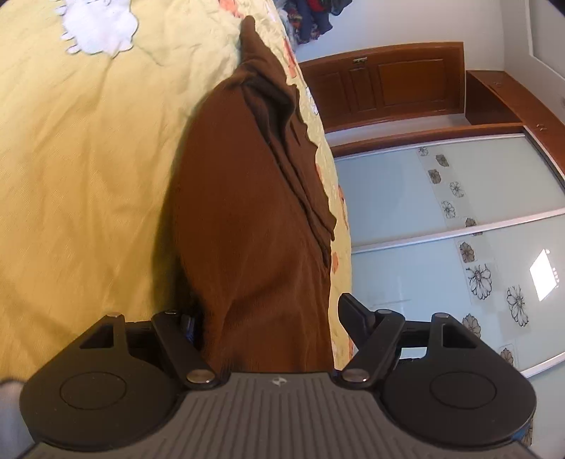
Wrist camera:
| yellow bedspread (x, y) | (88, 169) |
| sensor-to-point (378, 381) distance | 5.8 cm |
